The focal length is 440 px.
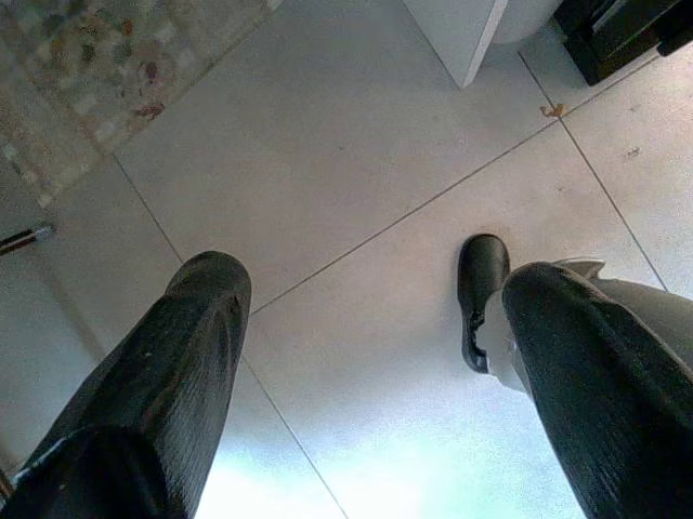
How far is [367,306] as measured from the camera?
658mm

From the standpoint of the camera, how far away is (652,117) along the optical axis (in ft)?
1.853

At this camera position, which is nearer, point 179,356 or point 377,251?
point 179,356

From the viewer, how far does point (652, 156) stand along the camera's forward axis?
57.3 centimetres

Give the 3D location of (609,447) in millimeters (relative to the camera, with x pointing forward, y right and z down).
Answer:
(66, 39, 29)

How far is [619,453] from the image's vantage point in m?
0.064

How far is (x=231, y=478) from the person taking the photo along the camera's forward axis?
73.8 cm

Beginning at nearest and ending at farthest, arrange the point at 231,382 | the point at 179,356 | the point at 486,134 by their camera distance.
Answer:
1. the point at 179,356
2. the point at 231,382
3. the point at 486,134

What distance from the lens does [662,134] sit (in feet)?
1.854

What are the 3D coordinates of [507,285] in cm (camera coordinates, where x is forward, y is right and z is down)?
(10.5, 3.8, 0.7)

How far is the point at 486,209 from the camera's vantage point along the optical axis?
0.614m

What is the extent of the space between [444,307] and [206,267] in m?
0.578

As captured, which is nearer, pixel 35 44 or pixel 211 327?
pixel 211 327

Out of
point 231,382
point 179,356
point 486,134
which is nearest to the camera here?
point 179,356

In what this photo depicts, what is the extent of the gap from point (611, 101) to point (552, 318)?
0.617 metres

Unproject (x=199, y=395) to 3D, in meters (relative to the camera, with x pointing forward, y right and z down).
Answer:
(0.068, -0.023, 0.021)

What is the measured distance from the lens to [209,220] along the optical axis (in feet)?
2.249

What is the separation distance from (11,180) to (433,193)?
0.705m

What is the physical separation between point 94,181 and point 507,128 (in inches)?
25.46

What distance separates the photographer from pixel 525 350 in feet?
0.311

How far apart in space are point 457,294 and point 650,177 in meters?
0.297

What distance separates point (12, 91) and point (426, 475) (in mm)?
913

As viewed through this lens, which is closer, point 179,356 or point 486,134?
point 179,356
